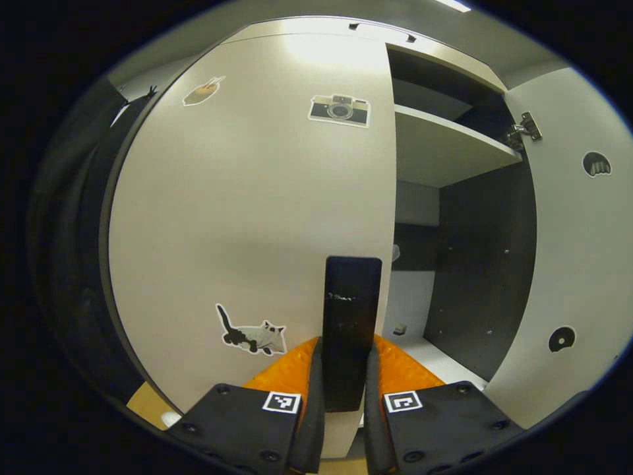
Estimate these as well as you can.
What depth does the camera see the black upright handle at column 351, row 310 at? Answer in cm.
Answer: 11.0
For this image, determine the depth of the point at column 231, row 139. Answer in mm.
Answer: 135
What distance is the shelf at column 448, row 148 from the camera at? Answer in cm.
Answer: 23.5
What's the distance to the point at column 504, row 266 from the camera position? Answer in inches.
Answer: 9.1
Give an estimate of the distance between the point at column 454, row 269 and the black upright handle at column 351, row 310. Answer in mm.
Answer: 392
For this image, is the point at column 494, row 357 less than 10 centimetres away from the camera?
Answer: nope
